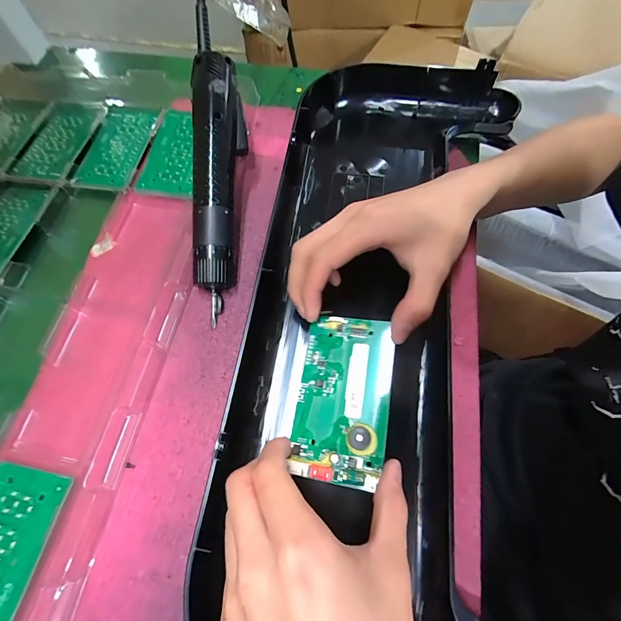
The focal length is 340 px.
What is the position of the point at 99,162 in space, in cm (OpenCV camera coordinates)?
(-21.5, -15.1, 34.7)

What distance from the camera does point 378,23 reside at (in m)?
0.856

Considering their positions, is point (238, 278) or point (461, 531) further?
point (238, 278)

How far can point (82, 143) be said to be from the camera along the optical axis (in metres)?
0.363

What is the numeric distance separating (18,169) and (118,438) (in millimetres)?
305

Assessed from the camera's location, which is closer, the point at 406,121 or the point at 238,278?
the point at 238,278

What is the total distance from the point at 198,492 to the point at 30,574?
10.4 cm

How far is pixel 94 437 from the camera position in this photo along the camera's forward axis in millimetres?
245

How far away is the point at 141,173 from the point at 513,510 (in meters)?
0.506

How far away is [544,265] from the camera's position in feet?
2.408

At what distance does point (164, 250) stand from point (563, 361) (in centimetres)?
48.2

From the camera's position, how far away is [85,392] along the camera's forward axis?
262mm

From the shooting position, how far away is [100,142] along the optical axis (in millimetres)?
359

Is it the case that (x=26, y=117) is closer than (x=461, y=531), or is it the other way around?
(x=461, y=531)

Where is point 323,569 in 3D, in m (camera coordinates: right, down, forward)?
(0.005, 0.104, 0.136)

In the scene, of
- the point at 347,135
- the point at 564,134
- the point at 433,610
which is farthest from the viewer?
the point at 347,135

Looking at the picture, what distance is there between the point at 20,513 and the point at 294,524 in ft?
0.644

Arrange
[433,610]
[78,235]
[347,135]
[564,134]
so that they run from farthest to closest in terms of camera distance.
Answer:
[347,135] > [78,235] > [564,134] > [433,610]

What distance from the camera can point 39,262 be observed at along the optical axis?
31.5 centimetres

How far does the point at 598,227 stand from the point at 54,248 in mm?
836

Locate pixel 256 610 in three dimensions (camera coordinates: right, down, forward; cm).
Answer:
(-2.2, 12.1, 13.7)

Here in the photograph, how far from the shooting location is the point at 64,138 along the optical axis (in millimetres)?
365

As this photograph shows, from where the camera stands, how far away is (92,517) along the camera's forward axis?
22.2 centimetres
